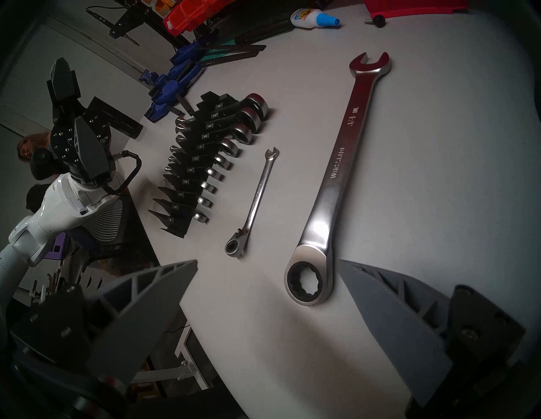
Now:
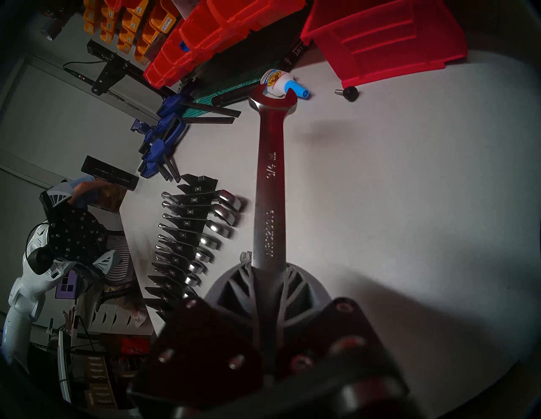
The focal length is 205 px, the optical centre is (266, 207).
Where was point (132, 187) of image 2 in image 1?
[134, 135]
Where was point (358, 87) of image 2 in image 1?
[385, 19]
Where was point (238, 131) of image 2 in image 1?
[263, 60]
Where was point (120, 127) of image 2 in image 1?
[121, 89]
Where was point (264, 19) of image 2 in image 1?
out of view
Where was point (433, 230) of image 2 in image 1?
[456, 103]
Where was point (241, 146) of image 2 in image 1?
[267, 70]
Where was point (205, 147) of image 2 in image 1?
[224, 80]
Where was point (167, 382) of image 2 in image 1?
on the gripper
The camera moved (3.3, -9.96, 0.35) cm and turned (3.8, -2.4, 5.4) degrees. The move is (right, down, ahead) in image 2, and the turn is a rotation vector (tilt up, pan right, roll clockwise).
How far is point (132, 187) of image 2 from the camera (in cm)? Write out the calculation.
Same point in image 1: (134, 135)
Lens distortion: too large to triangulate
Depth ≈ 73.5 cm
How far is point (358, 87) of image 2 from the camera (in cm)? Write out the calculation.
Same point in image 1: (385, 19)
Lens distortion: too large to triangulate
Depth ≈ 20.1 cm
